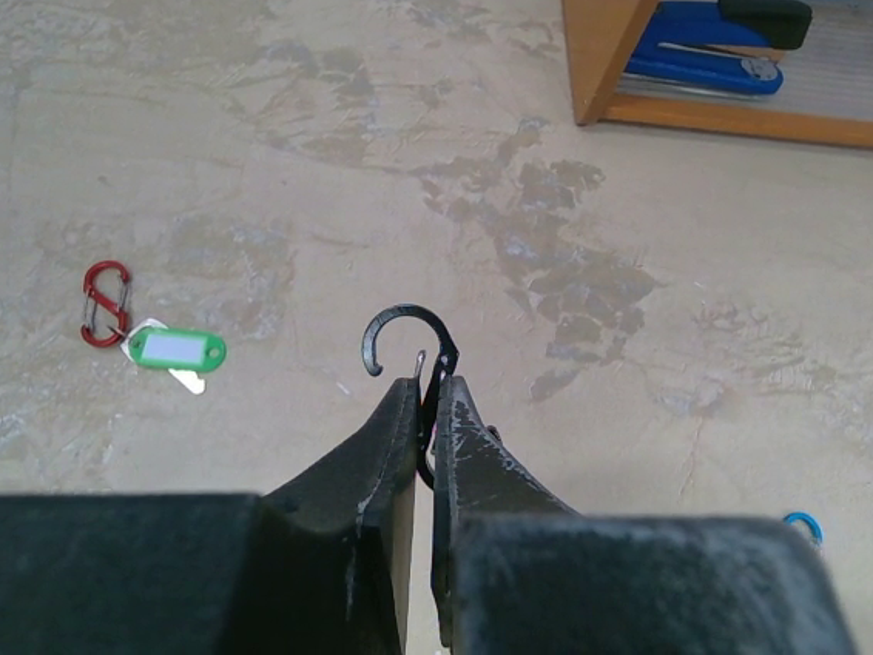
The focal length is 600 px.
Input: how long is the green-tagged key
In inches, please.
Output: 1.9 in
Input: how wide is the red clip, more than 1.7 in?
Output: No
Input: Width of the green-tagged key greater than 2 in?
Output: No
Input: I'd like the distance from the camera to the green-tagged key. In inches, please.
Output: 12.6 in
